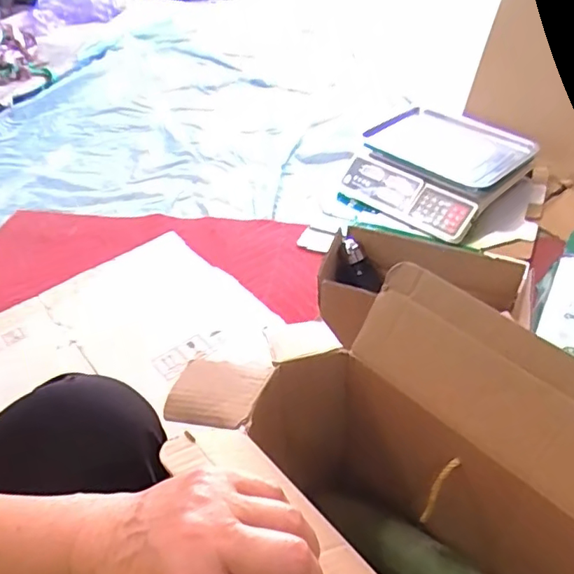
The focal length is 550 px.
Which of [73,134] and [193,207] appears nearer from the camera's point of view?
[193,207]

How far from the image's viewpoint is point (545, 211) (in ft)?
4.064

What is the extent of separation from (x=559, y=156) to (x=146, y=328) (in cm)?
106.4

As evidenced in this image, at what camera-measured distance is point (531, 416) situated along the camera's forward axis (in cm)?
37.4

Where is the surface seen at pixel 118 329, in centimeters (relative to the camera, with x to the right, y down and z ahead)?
(-31.5, 7.9, 102.3)

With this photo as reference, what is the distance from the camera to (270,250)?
3.761 feet

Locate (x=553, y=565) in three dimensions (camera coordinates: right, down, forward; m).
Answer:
(0.195, 0.203, 0.400)

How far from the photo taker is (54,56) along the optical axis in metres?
2.139

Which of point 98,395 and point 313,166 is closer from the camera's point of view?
point 98,395

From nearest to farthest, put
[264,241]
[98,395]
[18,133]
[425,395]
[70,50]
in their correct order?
1. [98,395]
2. [425,395]
3. [264,241]
4. [18,133]
5. [70,50]

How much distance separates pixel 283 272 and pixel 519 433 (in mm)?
767

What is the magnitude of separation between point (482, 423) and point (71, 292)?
894 mm

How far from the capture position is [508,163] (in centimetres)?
123.2

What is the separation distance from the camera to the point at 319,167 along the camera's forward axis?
140.3 cm

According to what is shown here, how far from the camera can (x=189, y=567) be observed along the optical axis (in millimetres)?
227

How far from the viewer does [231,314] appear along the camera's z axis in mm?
1002

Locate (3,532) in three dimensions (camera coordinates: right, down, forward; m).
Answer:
(-0.138, 0.119, 0.266)

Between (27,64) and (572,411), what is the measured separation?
2269mm

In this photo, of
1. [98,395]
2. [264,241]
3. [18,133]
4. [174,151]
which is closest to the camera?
[98,395]

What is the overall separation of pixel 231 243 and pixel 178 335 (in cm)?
26.2

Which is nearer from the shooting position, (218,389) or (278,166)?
(218,389)

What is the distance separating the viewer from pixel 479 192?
113.9 cm

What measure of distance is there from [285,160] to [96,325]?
0.713m
